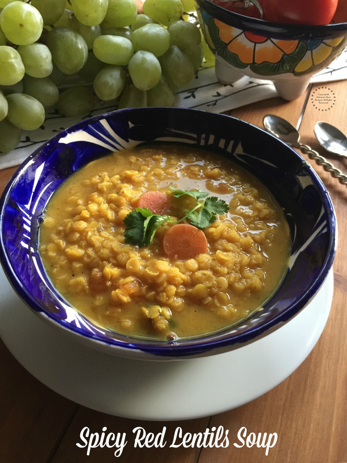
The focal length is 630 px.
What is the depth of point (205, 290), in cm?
34.6
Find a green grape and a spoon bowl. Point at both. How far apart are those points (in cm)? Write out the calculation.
Green grape: at (67, 49), depth ≈ 43.4 cm
Spoon bowl: at (281, 129), depth ≈ 48.0 cm
Gap in the image plane ≈ 16.4 cm
Depth gap = 48.0 − 43.4 = 4.6 cm
Straight-line distance = √(gap in the image plane² + depth gap²) = √(16.4² + 4.6²) = 17.0 cm
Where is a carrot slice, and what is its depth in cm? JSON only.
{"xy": [184, 242], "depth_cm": 36.5}
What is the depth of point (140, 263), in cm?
35.6
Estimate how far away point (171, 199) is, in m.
0.394
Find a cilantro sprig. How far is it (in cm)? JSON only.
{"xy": [152, 221], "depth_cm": 36.5}
